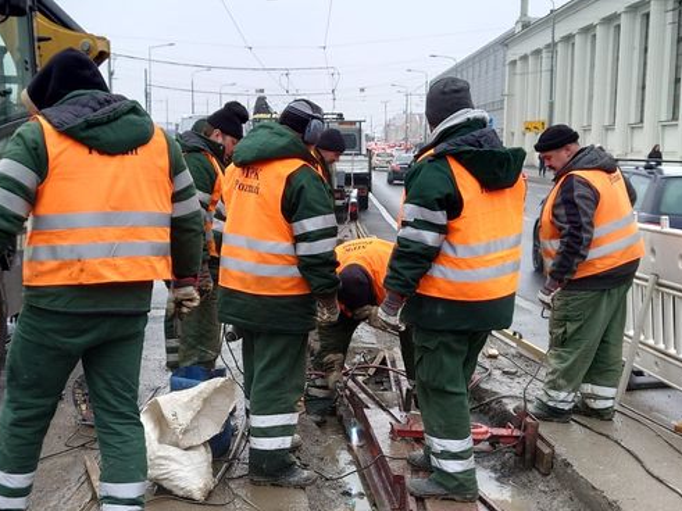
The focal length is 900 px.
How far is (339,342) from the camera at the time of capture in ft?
18.8

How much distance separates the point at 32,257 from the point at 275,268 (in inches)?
53.8

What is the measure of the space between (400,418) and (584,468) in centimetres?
111

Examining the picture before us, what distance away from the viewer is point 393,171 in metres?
37.1

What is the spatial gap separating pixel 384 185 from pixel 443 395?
34.8 meters

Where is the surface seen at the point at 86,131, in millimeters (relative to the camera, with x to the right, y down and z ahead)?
(-974, -475, 3400)

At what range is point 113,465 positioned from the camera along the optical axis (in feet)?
11.6

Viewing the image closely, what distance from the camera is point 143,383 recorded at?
21.6 ft

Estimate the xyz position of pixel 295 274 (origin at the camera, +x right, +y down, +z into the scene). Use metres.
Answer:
(-0.23, 0.09, 4.44)

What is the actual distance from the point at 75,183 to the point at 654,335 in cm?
411

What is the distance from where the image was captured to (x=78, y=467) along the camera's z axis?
4.69 m

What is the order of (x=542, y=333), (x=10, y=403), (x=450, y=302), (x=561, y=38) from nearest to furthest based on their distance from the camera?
(x=10, y=403)
(x=450, y=302)
(x=542, y=333)
(x=561, y=38)

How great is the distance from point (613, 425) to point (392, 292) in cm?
209

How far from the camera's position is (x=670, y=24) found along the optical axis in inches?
1494

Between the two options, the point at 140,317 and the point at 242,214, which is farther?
the point at 242,214

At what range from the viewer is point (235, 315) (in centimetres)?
448

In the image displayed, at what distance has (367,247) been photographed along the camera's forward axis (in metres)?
5.42

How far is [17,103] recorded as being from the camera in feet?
22.5

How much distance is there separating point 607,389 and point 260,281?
7.94ft

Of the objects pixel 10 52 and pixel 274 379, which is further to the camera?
pixel 10 52

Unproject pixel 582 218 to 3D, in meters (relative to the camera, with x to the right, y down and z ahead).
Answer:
(1.35, -0.20, 5.22)

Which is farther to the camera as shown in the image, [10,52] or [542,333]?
[542,333]

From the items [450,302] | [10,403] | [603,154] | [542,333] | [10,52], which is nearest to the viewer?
[10,403]
